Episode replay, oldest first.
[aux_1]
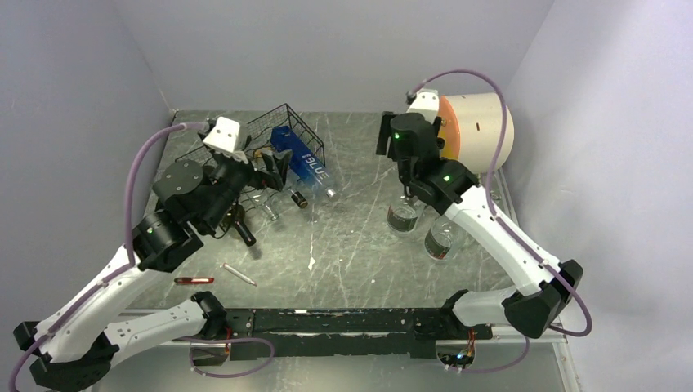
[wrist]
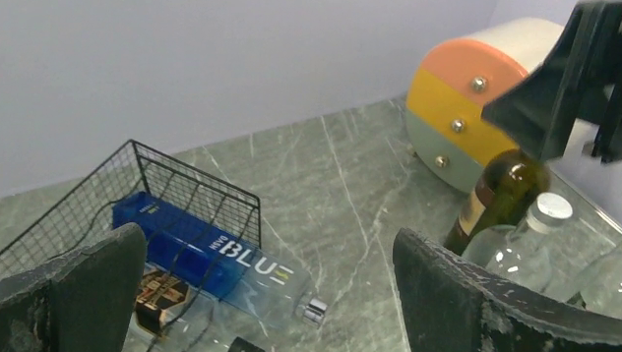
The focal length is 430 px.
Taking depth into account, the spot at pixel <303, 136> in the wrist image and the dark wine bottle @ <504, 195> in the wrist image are 39.6 cm apart.
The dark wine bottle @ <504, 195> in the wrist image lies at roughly 51.1 cm from the camera.
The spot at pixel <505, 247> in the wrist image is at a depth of 48.0 cm.
